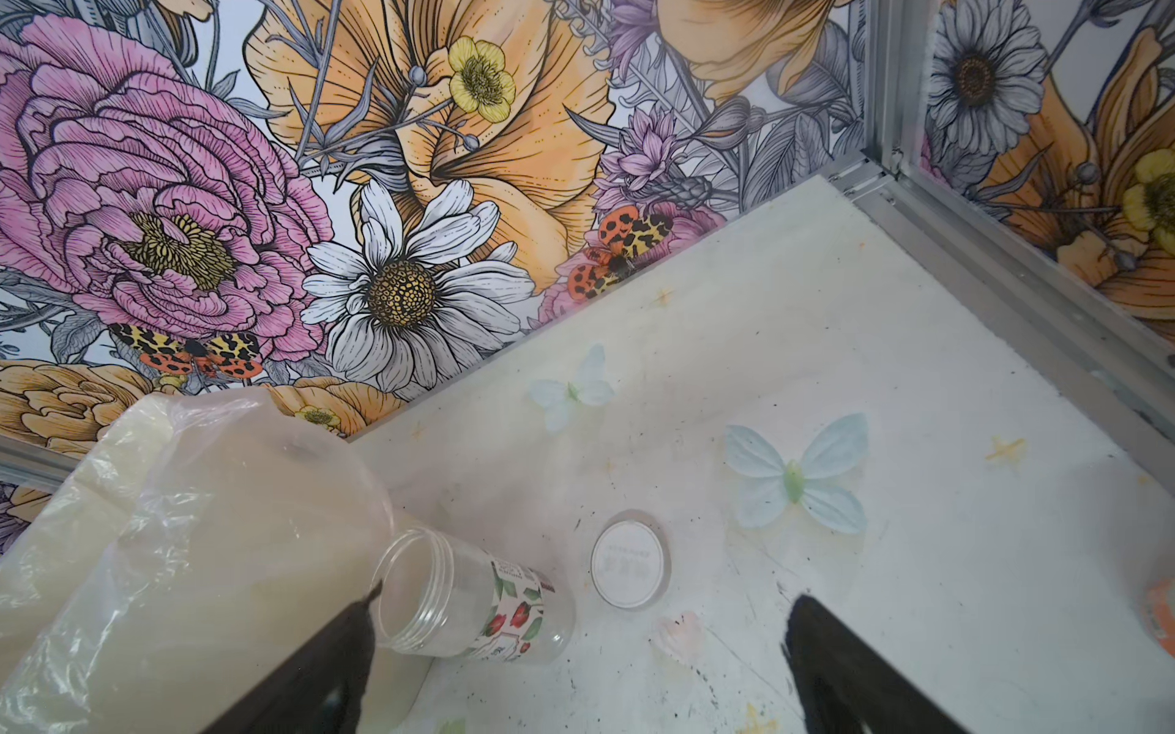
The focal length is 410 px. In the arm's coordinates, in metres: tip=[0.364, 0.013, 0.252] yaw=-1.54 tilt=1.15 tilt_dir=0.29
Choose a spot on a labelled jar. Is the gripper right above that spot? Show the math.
Labelled jar: pixel (469, 604)
Where the gripper would land: (762, 672)
Error right in the image: about -0.138 m
Error up in the image: about 0.028 m
Image right, in the arm's axes = (cos(yaw), sin(yaw)) = (cos(-1.54), sin(-1.54)) = (0.031, -1.000)
Image up, in the arm's axes = (-sin(yaw), cos(yaw)) = (1.000, 0.031)
Move = error right * image right + error up * image up = -0.138 * (0.031, -1.000) + 0.028 * (1.000, 0.031) = (0.024, 0.139) m
Goal = tip + move = (0.364, 0.013) + (0.024, 0.139) = (0.388, 0.152) m
Distance to move = sqrt(0.024^2 + 0.139^2) = 0.141 m
Lined up (within 0.02 m)? 0.141 >= 0.02, so no
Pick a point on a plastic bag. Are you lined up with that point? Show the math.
Plastic bag: pixel (191, 539)
Where the gripper would land: (762, 672)
Error right in the image: about -0.227 m
Error up in the image: about 0.046 m
Image right, in the arm's axes = (cos(yaw), sin(yaw)) = (cos(-1.54), sin(-1.54)) = (0.031, -1.000)
Image up, in the arm's axes = (-sin(yaw), cos(yaw)) = (1.000, 0.031)
Move = error right * image right + error up * image up = -0.227 * (0.031, -1.000) + 0.046 * (1.000, 0.031) = (0.039, 0.228) m
Goal = tip + move = (0.364, 0.013) + (0.039, 0.228) = (0.403, 0.241) m
Distance to move = sqrt(0.039^2 + 0.228^2) = 0.231 m
Lined up (within 0.02 m)? 0.231 >= 0.02, so no
